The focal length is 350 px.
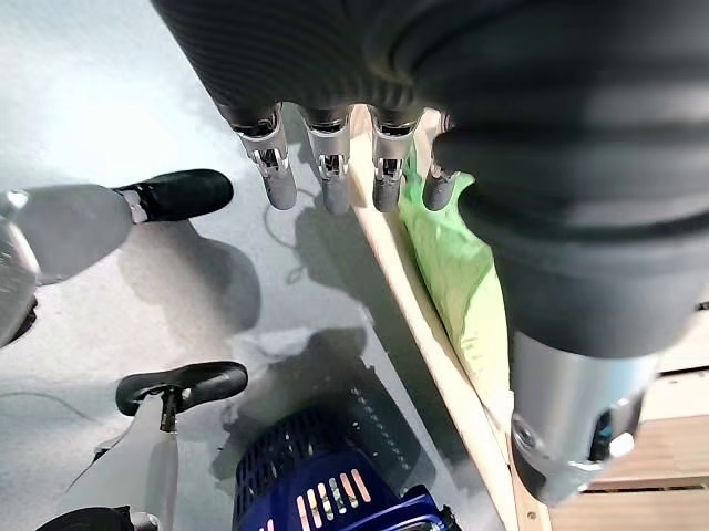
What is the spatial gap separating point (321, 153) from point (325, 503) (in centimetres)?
46.5

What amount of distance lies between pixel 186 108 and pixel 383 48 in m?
0.646

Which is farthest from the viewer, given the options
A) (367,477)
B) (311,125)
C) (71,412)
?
(71,412)

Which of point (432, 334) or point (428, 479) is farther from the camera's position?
point (428, 479)

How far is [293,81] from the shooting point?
0.074 metres

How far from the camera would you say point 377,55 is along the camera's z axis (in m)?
0.061

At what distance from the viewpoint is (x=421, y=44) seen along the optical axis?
5.3 centimetres

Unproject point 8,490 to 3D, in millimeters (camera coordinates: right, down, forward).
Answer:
(-604, 350, 580)

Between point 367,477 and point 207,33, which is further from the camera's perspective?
point 367,477

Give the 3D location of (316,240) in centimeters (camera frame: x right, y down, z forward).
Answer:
(-8.8, -8.8, 66.8)

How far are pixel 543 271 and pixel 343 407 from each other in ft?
2.481

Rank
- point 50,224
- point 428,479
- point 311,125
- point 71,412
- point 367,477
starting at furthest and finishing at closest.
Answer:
point 428,479, point 71,412, point 367,477, point 50,224, point 311,125

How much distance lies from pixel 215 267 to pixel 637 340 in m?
0.649

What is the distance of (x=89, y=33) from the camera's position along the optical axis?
0.514 metres

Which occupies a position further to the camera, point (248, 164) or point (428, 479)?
point (428, 479)

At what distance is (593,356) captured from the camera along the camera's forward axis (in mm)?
70

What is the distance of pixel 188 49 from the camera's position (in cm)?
7.0

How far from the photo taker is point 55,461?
602 mm

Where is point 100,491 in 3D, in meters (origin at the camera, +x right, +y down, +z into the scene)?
(-0.241, 0.191, 0.320)

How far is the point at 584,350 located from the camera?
0.069 metres

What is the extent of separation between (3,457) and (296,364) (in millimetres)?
499

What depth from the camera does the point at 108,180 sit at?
1.816 feet

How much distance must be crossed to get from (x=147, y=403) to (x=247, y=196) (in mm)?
372
